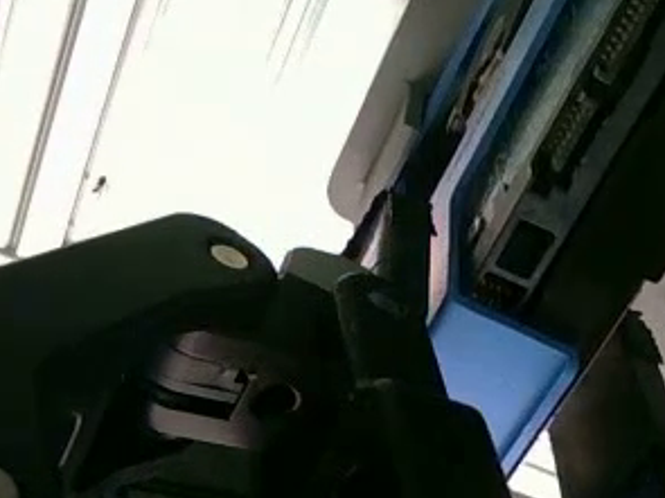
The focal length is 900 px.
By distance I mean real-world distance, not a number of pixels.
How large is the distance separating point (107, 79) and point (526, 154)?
0.191 m

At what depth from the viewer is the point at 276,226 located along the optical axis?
29.8 cm

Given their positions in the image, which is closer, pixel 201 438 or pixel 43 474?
pixel 43 474

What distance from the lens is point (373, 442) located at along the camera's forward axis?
0.087 m

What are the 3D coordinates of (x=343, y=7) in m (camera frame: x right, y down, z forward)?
(0.004, -0.069, 0.267)

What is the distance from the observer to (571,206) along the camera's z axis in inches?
4.69

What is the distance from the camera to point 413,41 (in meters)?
0.264

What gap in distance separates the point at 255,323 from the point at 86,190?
8.24 inches

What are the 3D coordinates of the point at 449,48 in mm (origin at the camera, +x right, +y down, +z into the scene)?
(34, -57, 262)

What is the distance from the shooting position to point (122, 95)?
0.938 ft

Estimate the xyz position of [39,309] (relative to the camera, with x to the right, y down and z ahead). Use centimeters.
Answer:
(-2.7, 0.6, 8.7)

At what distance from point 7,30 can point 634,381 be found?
0.730ft

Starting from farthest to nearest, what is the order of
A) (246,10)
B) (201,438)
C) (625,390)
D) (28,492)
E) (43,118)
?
(43,118)
(246,10)
(625,390)
(201,438)
(28,492)

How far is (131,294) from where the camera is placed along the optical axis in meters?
0.094

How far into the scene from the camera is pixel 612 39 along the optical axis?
113 millimetres

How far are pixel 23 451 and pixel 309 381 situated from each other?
0.133 feet

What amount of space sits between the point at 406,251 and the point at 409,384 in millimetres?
35

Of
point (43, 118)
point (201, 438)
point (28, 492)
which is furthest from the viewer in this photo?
point (43, 118)

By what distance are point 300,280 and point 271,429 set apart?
0.020 m

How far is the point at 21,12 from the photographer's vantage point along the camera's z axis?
11.00 inches

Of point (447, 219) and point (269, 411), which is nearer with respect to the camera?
point (269, 411)

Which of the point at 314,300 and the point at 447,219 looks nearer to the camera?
the point at 314,300

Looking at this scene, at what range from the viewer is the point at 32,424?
0.241 feet
